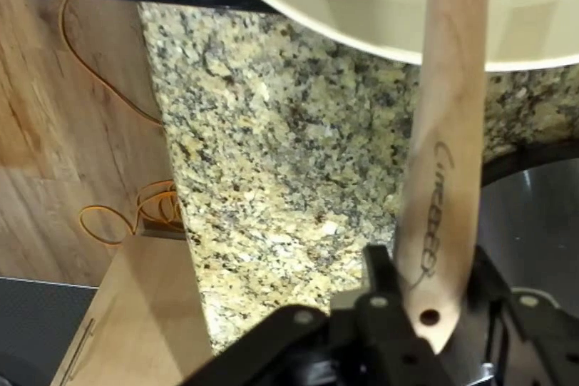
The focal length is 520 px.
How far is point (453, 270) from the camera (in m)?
0.15
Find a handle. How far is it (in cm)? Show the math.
Position in the image: (439, 212)
Endpoints: (409, 156), (481, 166)
Size in pixels = √((481 − 409)² + (166 − 156)²) = 73 px
Actual size ≈ 2.0 cm
Distance from the camera = focal length × actual size / size in pixels = 520 × 2.0 / 73 = 14.2 cm
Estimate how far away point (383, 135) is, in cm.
38.2
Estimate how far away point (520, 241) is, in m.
0.31
